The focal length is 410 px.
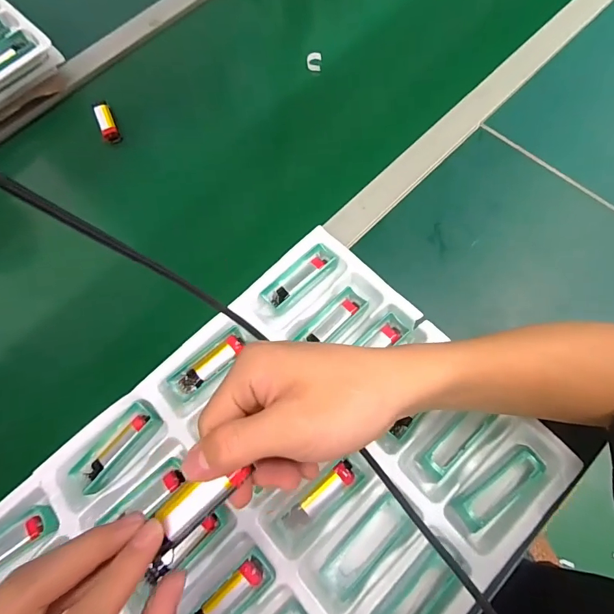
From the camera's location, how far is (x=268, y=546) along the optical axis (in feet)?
1.07

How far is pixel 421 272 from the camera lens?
1.374 feet

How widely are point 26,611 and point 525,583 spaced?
13.09 inches

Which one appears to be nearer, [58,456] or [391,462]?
[391,462]

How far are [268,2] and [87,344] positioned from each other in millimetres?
794

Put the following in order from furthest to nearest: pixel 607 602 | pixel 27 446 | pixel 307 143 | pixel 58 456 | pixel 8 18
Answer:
1. pixel 307 143
2. pixel 27 446
3. pixel 8 18
4. pixel 58 456
5. pixel 607 602

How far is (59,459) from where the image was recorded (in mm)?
373

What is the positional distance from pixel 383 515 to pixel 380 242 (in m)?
0.26

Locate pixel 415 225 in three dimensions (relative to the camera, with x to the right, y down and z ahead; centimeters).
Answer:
(12.0, -9.0, 43.4)

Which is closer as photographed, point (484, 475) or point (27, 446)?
point (484, 475)

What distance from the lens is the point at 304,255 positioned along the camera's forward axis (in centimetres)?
41.3

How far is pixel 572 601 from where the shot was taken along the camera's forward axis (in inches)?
11.38

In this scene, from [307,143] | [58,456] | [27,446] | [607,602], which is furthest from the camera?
[307,143]

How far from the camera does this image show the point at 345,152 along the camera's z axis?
3.392 feet

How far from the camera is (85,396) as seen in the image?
0.71 m

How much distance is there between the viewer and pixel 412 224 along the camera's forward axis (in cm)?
43.5

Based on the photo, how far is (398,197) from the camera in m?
0.45

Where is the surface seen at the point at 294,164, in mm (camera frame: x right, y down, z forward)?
(-25, -368, 1046)

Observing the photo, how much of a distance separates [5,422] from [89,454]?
1.044ft

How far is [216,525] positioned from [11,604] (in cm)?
20.2

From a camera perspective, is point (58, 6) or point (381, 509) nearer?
point (381, 509)

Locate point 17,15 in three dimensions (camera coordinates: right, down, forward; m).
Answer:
(-0.370, -0.378, 0.554)
